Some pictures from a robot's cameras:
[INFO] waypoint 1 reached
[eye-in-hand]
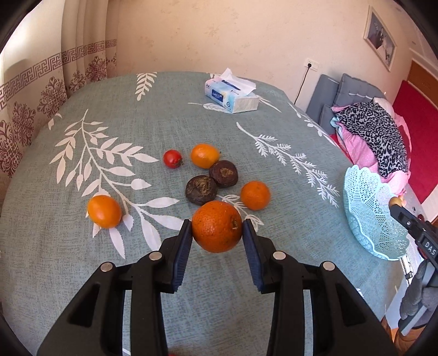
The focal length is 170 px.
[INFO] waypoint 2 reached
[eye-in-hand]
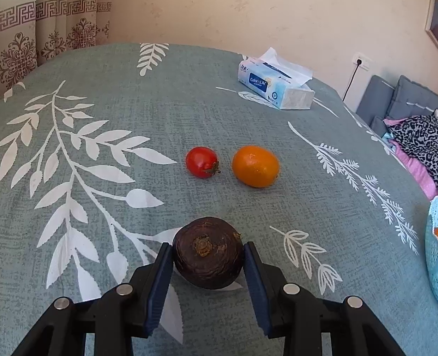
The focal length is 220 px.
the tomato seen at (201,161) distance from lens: 7 inches
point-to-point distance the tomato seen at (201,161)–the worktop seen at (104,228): 4 inches
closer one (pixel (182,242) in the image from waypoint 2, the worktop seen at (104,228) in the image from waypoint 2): pixel (182,242) in the image from waypoint 2
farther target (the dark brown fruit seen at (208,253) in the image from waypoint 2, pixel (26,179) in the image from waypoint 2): pixel (26,179) in the image from waypoint 2
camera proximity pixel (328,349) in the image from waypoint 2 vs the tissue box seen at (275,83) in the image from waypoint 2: pixel (328,349) in the image from waypoint 2
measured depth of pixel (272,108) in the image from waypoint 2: 13 inches
